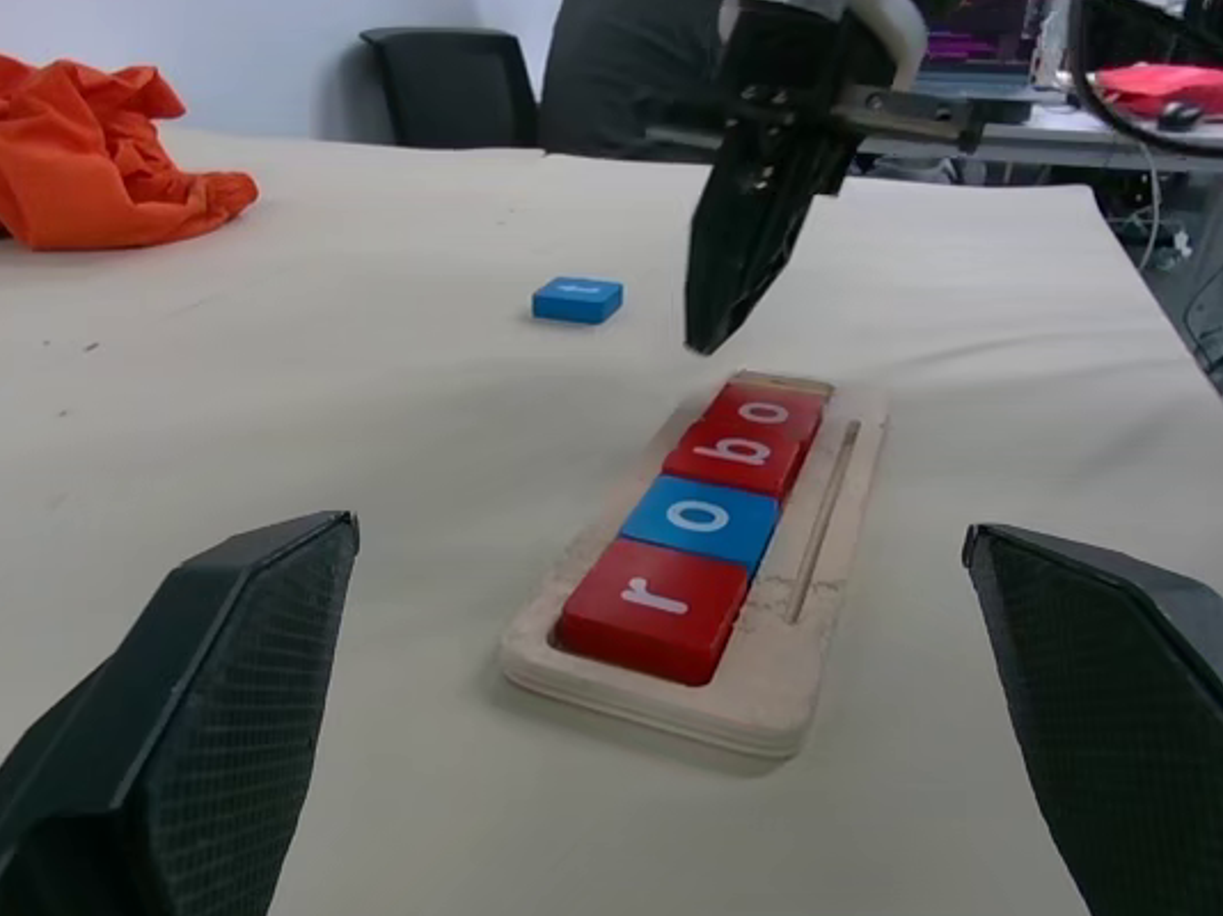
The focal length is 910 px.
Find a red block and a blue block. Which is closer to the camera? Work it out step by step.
Red block: pixel (653, 612), depth ≈ 17.1 cm
Blue block: pixel (688, 516), depth ≈ 20.2 cm
Depths: 17.1 < 20.2
Closer: red block
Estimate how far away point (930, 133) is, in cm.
24.4
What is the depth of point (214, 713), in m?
0.065
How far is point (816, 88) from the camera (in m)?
0.254
